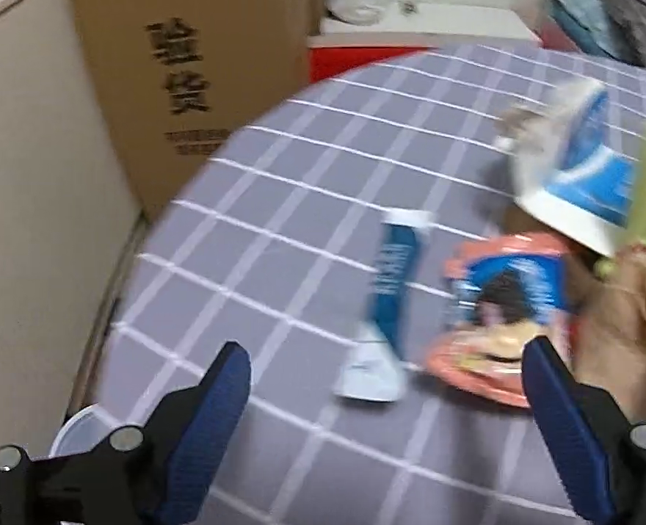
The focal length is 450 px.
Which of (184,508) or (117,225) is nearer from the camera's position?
(184,508)

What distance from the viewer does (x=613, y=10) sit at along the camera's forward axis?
0.935 meters

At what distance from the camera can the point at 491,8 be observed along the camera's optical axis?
1.297m

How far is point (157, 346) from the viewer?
0.185 metres

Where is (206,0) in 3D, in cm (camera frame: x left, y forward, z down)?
(23.4, 72.6, -48.1)

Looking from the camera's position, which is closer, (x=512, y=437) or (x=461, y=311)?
(x=512, y=437)

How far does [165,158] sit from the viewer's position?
1.027 meters

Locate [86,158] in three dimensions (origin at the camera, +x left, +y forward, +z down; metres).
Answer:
(0.545, 0.911, -0.223)

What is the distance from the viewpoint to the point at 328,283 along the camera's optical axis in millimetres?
201

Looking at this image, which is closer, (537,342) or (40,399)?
(537,342)

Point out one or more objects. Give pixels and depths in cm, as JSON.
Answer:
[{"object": "blue-and-white package", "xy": [572, 172], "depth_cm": 21.4}, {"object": "checked bedsheet", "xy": [307, 510], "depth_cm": 13.8}, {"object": "blue sachet", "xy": [390, 283], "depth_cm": 19.1}, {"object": "orange snack wrapper", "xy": [498, 319], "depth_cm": 16.2}]

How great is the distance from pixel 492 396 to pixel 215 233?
152 mm

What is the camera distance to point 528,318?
157mm

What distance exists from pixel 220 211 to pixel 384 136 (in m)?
0.110

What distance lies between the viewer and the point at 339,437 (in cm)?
15.5

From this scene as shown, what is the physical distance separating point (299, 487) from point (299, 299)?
0.267 ft

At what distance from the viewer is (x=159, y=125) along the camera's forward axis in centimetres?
95.4

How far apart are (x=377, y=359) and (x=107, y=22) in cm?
91.6
